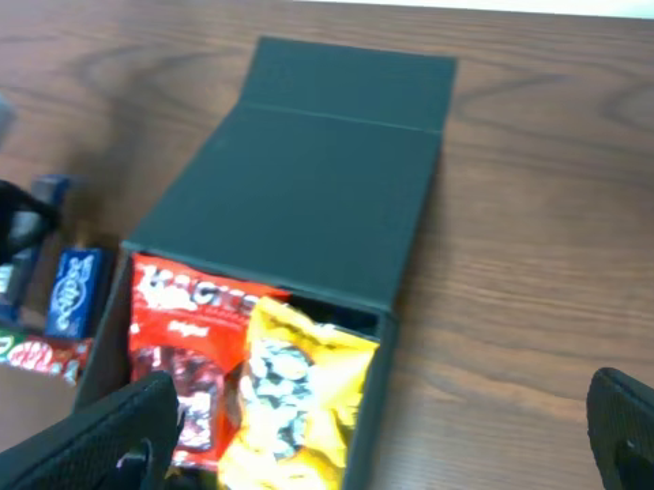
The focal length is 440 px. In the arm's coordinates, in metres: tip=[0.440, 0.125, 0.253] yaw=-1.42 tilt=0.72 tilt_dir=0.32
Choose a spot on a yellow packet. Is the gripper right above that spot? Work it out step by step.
Yellow packet: at (308, 360)
Where the gripper would land: (426, 379)
Offset right in the image ≈ -0.071 m
Offset up in the image ≈ 0.013 m
Image right, in the arm's axes = (cos(yaw), sin(yaw)) = (cos(-1.42), sin(-1.42)) = (0.150, -0.989)
Image up, in the arm's axes = (-sin(yaw), cos(yaw)) = (0.989, 0.150)
Move = offset right · image right + offset up · image up = -0.071 · (0.150, -0.989) + 0.013 · (0.989, 0.150) = (0.002, 0.072) m
New position = tip + move = (0.440, 0.125) + (0.002, 0.072) = (0.442, 0.197) m
Distance to move = √(0.002² + 0.072²) = 0.072 m
Lined up (within 0.02 m)? 0.072 ≥ 0.02, so no
